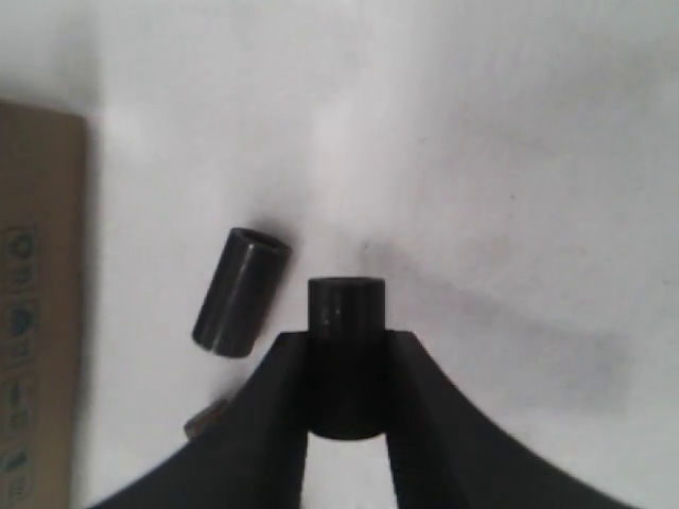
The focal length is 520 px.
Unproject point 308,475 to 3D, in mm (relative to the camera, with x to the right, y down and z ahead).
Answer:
(-9, 69, 148)

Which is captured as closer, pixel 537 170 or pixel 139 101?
pixel 537 170

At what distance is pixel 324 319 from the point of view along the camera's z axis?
109 mm

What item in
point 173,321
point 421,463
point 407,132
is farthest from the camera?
point 173,321

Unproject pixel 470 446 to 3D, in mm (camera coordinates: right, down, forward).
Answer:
(18, 30, 73)

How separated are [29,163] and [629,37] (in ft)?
0.47

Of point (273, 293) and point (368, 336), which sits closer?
point (368, 336)

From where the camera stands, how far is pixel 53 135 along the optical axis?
0.462ft

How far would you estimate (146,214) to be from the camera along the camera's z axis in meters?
0.15

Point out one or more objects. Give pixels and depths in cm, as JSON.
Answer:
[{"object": "held sleeve", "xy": [345, 319], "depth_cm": 10.8}, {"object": "loose sleeve", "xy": [241, 294], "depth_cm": 13.3}]

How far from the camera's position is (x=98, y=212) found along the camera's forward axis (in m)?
0.15

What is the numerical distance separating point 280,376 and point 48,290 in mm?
85

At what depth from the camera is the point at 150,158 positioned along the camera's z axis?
0.15 meters

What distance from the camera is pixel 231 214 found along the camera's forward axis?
0.14m

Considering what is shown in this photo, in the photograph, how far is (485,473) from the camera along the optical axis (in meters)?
0.07

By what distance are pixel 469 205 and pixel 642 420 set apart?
6.5cm

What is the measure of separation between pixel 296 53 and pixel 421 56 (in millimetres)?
32

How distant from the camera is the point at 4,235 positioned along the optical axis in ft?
0.42
